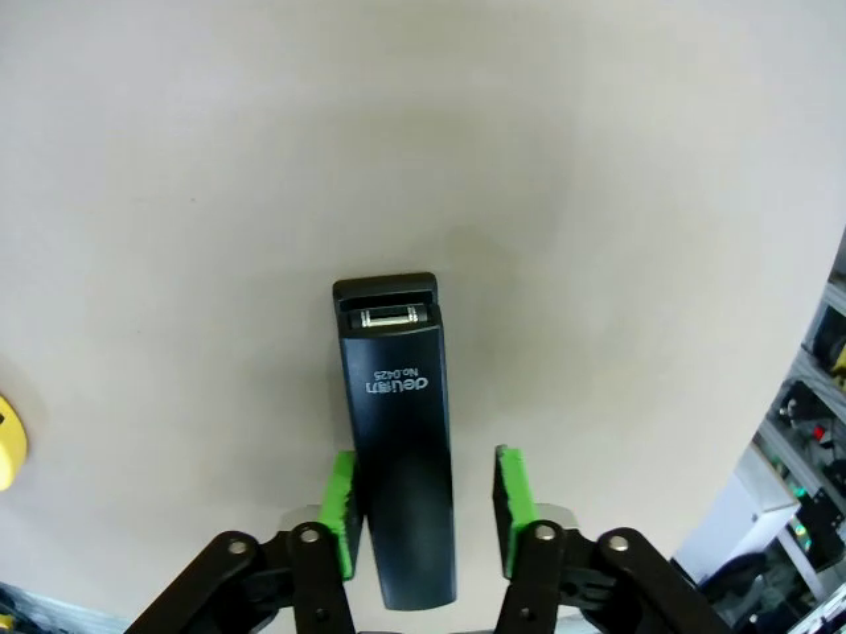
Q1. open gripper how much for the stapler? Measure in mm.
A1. 27 mm

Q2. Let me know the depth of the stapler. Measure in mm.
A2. 132 mm

